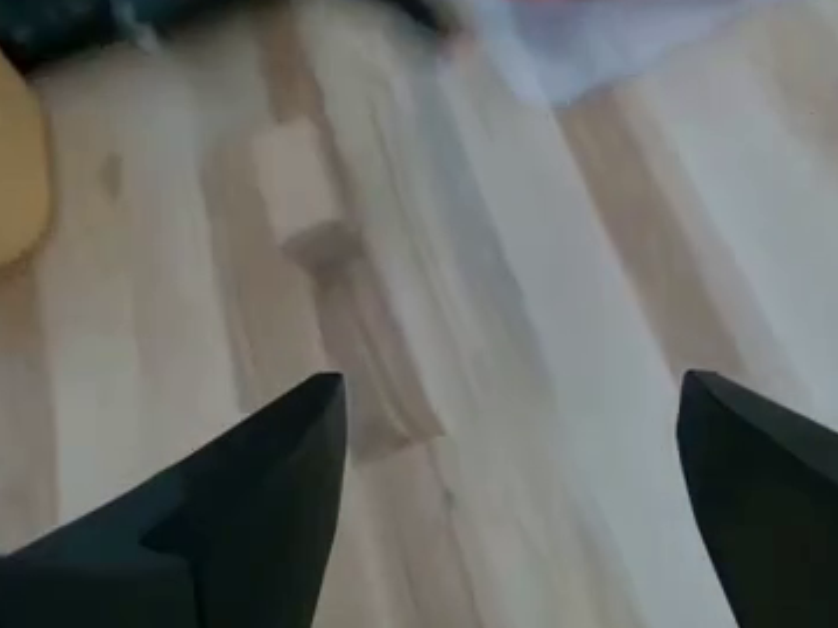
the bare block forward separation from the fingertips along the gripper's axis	23.0 centimeters
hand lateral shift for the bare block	7.3 centimeters left
